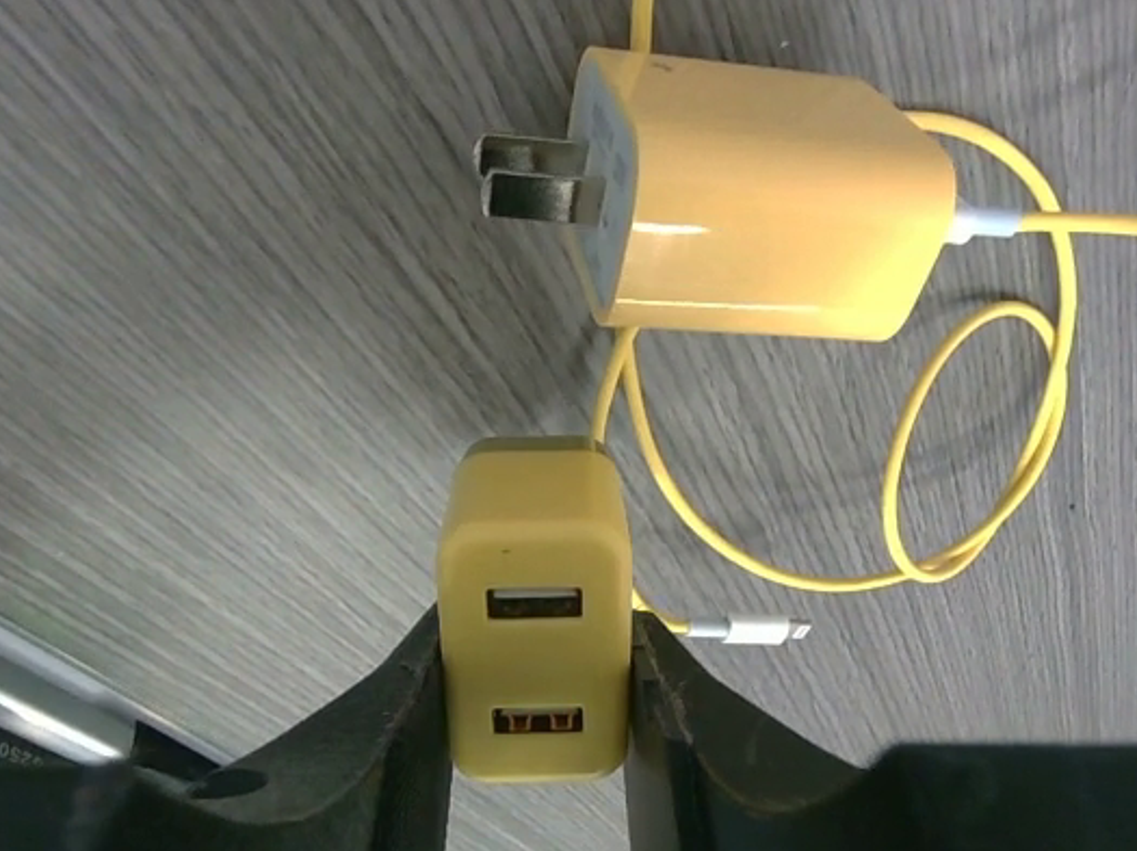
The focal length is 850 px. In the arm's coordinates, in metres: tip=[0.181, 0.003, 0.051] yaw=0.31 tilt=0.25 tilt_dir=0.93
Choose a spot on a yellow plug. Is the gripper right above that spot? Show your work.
Yellow plug: at (536, 540)
Going straight down, the gripper lands at: (545, 617)
Error right in the image ≈ -0.006 m
Error up in the image ≈ 0.038 m
Image right, in the arm's axes = (cos(yaw), sin(yaw)) = (cos(0.31), sin(0.31)) = (0.952, 0.305)
Image up, in the arm's axes = (-sin(yaw), cos(yaw)) = (-0.305, 0.952)
Move = error right * image right + error up * image up = -0.006 * (0.952, 0.305) + 0.038 * (-0.305, 0.952) = (-0.017, 0.034) m
Goal = tip + move = (0.181, 0.003) + (-0.017, 0.034) = (0.164, 0.037) m
Distance to move = sqrt((-0.017)^2 + 0.034^2) = 0.038 m
Lined up (within 0.02 m)? 0.038 >= 0.02, so no
